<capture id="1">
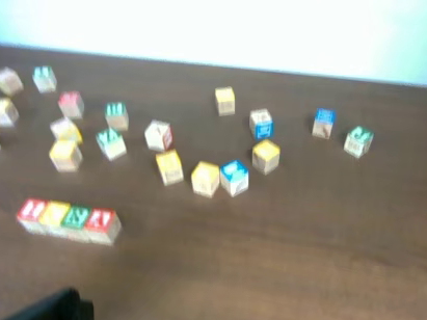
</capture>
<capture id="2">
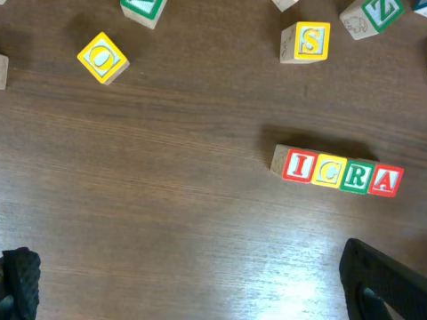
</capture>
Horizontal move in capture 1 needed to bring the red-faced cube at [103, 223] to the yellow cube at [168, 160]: right.
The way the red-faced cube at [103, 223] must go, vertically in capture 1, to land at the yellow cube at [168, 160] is up.
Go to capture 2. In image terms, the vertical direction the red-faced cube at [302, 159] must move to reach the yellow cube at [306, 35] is up.
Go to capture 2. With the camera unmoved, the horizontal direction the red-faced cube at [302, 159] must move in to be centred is left.
